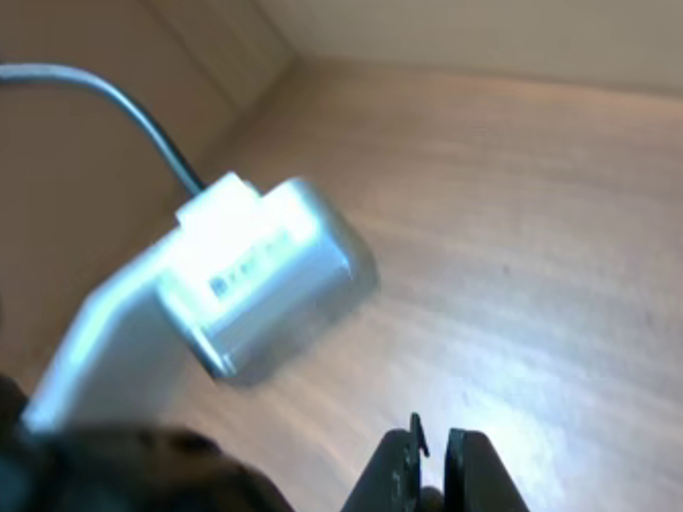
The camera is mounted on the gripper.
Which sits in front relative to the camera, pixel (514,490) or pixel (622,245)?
pixel (514,490)
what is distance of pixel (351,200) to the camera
Depth: 65.8 cm.
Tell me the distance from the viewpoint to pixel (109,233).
Maybe 85.4 cm.
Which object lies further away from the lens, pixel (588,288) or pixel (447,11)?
Pixel (447,11) is the more distant one.
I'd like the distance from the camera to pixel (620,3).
I'd estimate 46.2 cm.
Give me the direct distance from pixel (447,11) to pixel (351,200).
They're about 20.6 cm apart.
